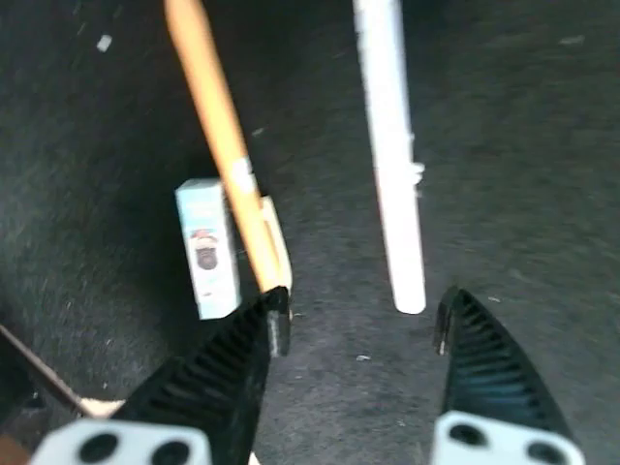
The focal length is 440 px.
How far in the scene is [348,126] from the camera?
0.640 ft

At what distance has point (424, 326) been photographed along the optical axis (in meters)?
0.23

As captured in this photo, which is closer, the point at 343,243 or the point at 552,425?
the point at 552,425

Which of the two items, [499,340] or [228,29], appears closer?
[499,340]

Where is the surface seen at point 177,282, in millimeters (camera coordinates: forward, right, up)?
(215, -62, -28)

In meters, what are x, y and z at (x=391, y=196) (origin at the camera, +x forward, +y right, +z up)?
(0.203, 0.040, 0.014)

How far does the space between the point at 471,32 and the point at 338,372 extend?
0.18 meters

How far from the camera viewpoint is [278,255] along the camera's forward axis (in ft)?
0.68

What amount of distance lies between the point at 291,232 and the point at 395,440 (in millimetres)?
139

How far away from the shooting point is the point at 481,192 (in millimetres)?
206

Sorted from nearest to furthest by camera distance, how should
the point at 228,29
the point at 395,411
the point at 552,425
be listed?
the point at 552,425 < the point at 228,29 < the point at 395,411

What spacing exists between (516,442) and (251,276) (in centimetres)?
15.8

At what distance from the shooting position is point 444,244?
0.705ft

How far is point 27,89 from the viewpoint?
18.4 centimetres

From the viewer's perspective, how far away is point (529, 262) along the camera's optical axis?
22.0 centimetres

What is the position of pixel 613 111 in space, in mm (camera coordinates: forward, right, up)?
(197, 138, 51)

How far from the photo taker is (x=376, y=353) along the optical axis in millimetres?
236

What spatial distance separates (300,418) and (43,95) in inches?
7.99

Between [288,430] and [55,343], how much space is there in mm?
131

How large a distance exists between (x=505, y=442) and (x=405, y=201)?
0.14 m

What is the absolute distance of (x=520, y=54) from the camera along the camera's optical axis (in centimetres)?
18.8

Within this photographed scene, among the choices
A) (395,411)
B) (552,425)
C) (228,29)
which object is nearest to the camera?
(552,425)
